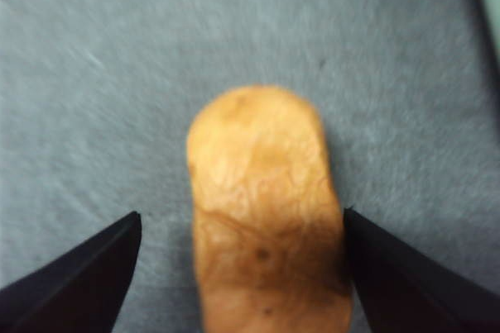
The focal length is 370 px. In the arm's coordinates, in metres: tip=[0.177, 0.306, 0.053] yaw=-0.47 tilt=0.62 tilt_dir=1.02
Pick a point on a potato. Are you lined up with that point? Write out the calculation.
Potato: at (264, 218)
Where the gripper would land, going straight down: (244, 223)
Error right in the picture: about 0.003 m
Error up in the picture: about 0.000 m
Picture right, in the arm's axes = (cos(yaw), sin(yaw)) = (cos(-0.47), sin(-0.47)) = (0.892, -0.453)
Picture up, in the arm's axes = (-sin(yaw), cos(yaw)) = (0.453, 0.892)
Move = error right * picture right + error up * picture up = 0.003 * (0.892, -0.453) + 0.000 * (0.453, 0.892) = (0.003, -0.001) m
Goal = tip + move = (0.177, 0.306) + (0.003, -0.001) = (0.180, 0.305) m
Length of the move = sqrt(0.003^2 + (-0.001)^2) = 0.003 m
Lined up (within 0.02 m)? 0.003 < 0.02, so yes
